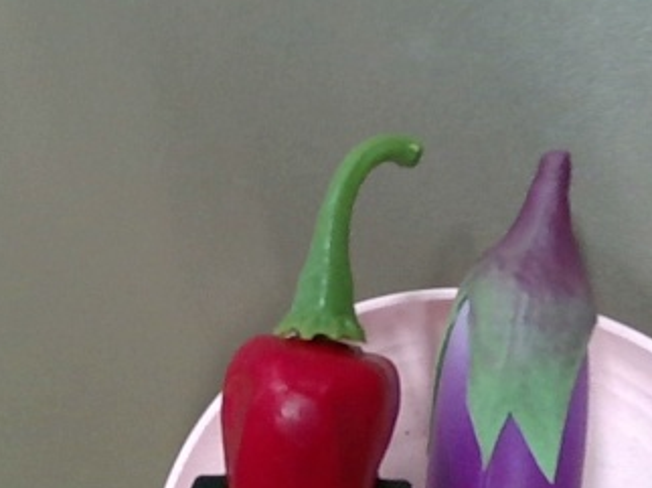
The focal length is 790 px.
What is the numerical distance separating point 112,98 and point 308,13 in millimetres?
81

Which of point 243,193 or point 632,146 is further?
point 243,193

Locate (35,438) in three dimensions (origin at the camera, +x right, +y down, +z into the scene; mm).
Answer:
(-109, 73, 297)

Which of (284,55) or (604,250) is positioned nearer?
(604,250)

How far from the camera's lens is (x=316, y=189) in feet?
0.841

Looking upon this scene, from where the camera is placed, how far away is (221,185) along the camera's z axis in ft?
0.887

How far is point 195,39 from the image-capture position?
0.910 ft

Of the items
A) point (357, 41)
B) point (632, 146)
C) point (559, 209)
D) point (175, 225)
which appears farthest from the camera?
point (175, 225)

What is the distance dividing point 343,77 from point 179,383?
11.8 centimetres

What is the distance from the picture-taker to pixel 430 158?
0.242 metres

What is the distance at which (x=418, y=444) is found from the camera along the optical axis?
0.225 metres

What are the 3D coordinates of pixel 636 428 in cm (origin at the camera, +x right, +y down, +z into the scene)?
(8.2, 4.9, 20.3)

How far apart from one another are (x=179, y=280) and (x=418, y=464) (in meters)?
0.106

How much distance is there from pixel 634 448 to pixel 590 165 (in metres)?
0.079

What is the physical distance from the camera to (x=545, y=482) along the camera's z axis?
0.169 meters

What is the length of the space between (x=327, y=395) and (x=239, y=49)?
0.166 metres

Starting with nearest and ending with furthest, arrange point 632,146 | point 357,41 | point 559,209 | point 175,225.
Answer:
1. point 559,209
2. point 632,146
3. point 357,41
4. point 175,225

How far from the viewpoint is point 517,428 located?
16.9 cm

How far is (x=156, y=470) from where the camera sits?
0.276 m

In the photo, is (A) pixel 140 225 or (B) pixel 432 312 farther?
(A) pixel 140 225

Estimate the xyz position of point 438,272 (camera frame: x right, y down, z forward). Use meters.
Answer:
(0.034, 0.009, 0.239)

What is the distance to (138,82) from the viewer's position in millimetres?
286

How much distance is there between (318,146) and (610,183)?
3.61 inches
